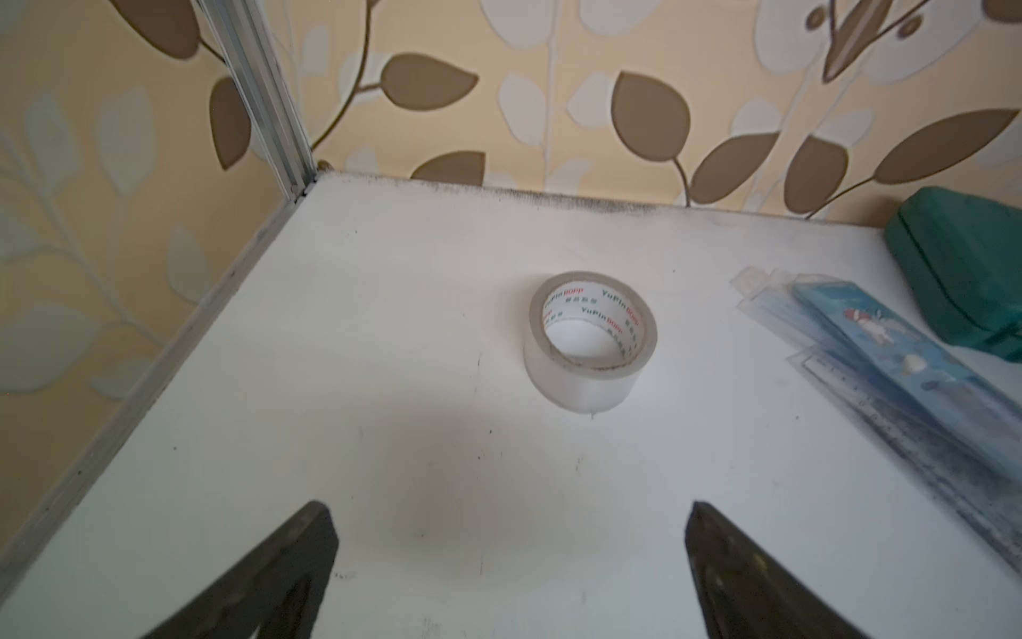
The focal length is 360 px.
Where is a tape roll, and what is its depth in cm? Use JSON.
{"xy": [591, 342], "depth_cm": 31.5}
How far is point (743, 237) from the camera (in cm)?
42.3
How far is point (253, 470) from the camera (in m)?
0.238
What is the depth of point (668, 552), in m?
0.220
